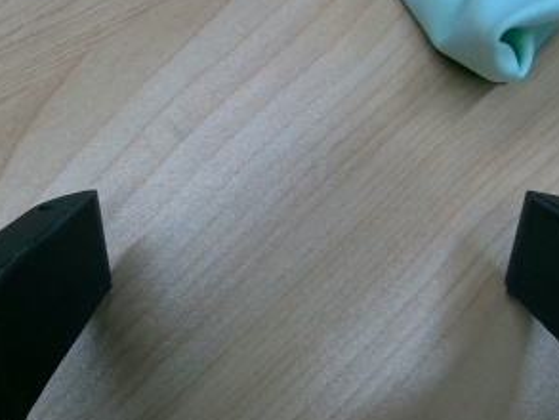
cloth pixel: (x=500, y=21)
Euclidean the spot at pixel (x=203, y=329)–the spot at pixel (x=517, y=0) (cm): 10
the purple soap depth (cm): no purple soap in this image
